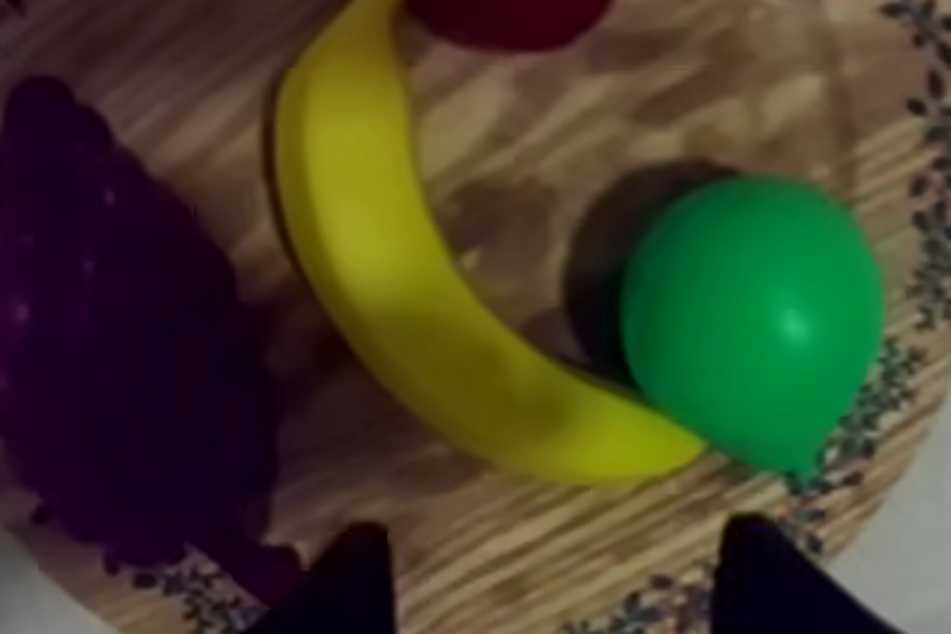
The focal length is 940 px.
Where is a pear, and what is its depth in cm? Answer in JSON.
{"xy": [756, 313], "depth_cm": 20.9}
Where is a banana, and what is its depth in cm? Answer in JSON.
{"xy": [383, 252], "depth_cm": 20.9}
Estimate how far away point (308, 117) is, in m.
0.20
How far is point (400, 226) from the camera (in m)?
0.21
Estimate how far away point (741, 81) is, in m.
0.26
